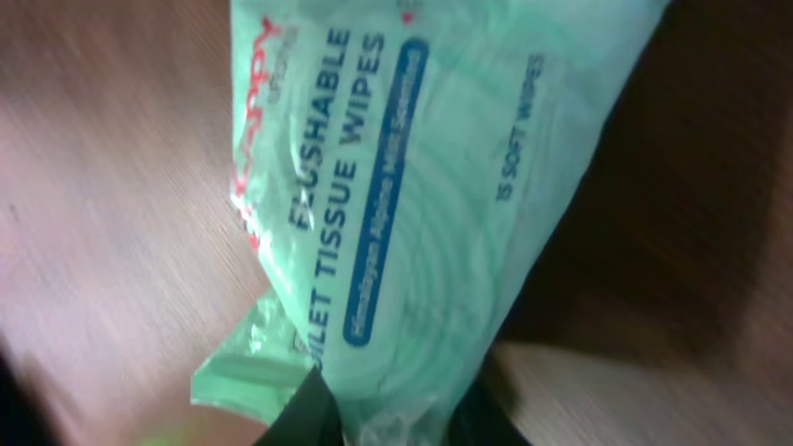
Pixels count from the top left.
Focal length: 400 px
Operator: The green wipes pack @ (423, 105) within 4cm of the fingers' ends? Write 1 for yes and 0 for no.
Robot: 0
